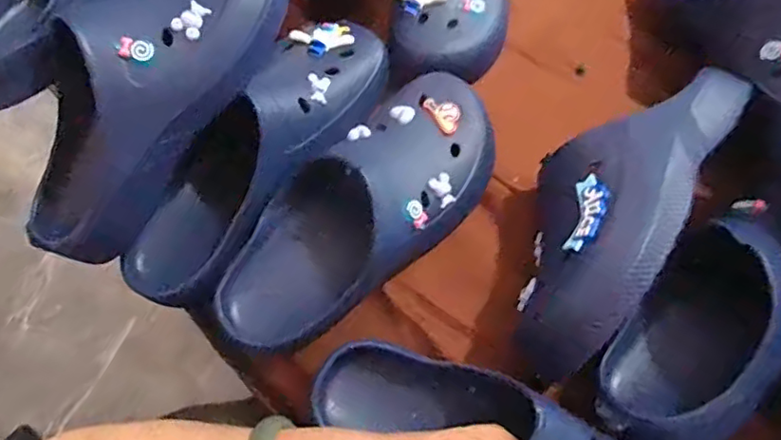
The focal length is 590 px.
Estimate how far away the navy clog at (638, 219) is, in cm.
43.9
